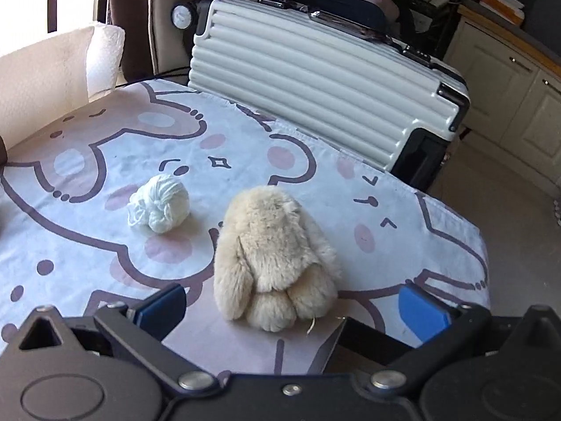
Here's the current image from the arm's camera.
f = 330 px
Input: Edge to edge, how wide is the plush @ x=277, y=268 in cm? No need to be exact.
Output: 12 centimetres
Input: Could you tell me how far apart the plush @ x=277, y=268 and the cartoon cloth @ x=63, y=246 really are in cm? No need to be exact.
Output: 24 centimetres
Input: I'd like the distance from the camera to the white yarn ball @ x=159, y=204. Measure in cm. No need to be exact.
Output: 32 centimetres
